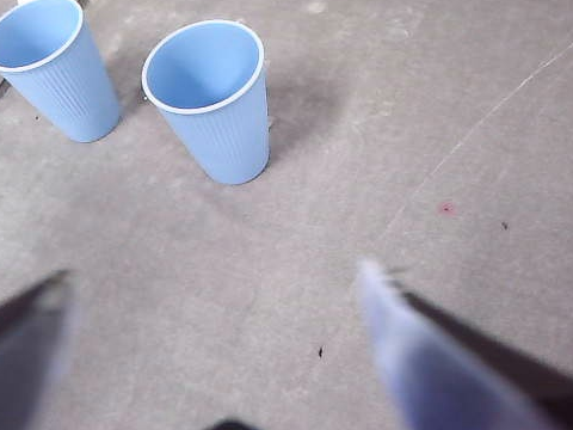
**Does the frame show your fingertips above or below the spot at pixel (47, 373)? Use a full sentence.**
The fingertips appear above the spot at pixel (47, 373) in the frame.

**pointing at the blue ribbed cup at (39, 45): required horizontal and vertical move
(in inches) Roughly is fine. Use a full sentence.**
For the TCP to aim directly at the blue ribbed cup at (39, 45), the required in-plane correction is 6 inches left and 1 inch up.

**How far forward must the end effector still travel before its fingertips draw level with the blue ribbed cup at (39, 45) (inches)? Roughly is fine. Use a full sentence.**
Moving straight along its axis, the tool tip reaches the level of the blue ribbed cup at (39, 45) after 14 inches.

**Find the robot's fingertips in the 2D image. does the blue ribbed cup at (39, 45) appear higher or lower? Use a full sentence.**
In the 2D image, the blue ribbed cup at (39, 45) appears higher than the robot's fingertips.

